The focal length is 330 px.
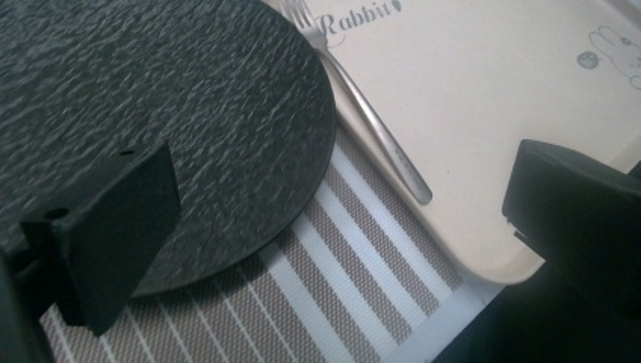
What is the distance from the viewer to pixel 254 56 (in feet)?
0.683

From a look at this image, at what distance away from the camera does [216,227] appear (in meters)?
0.155

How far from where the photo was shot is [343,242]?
0.185m

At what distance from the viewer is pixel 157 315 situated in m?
0.151

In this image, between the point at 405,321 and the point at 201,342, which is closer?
the point at 201,342

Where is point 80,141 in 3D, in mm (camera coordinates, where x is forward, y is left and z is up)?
(169, 124, 21)

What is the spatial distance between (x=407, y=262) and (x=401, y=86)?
129 millimetres

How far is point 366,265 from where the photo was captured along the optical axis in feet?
0.596

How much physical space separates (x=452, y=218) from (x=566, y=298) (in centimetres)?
8.1

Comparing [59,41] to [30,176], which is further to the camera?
[59,41]

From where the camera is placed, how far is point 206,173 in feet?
0.558

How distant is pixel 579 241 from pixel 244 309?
0.139 meters

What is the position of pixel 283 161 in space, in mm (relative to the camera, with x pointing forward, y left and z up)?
(177, 20, 11)

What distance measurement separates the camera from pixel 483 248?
19.9cm

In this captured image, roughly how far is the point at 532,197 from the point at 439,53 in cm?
22.2

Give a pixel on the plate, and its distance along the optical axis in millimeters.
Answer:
(153, 114), 183 millimeters

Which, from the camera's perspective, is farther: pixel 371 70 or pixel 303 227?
pixel 371 70

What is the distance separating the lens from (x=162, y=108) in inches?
7.29
